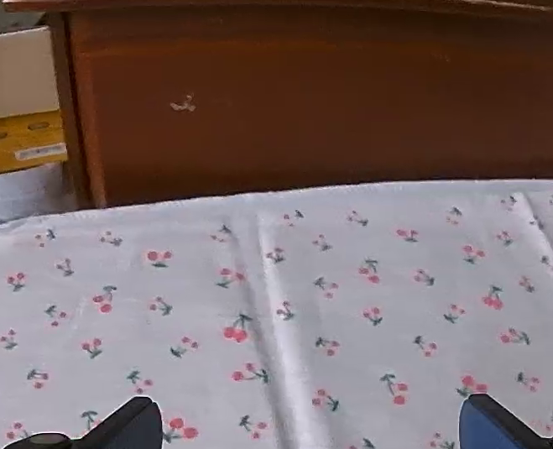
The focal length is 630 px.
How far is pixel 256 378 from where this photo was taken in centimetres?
31.5

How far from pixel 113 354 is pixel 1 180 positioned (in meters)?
0.286

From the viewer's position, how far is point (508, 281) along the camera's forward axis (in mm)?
375

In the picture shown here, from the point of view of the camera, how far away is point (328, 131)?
1.287ft

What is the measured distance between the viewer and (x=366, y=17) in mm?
336

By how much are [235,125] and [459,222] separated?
0.161m

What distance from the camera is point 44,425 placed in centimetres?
28.5

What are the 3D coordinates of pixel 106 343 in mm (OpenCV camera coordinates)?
(-92, 63, 323)

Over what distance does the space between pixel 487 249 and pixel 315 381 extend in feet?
0.510

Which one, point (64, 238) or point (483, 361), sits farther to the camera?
point (64, 238)

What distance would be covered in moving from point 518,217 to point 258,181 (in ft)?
0.593

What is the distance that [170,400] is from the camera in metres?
0.302

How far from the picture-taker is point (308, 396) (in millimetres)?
308

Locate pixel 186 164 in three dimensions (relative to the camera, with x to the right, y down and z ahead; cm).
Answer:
(-5.7, -3.8, 39.5)

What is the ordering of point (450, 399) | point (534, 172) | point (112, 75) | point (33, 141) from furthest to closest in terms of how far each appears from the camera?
1. point (33, 141)
2. point (534, 172)
3. point (112, 75)
4. point (450, 399)

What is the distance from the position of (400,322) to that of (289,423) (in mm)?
91

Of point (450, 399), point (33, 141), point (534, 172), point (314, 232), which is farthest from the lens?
point (33, 141)

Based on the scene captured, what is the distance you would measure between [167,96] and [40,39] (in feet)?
0.551

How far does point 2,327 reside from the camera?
1.062ft

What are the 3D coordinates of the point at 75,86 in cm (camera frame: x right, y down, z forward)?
(-12.0, -8.3, 35.4)

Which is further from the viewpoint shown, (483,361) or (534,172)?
(534,172)

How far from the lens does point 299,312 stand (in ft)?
1.134

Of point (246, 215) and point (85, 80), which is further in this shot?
point (246, 215)
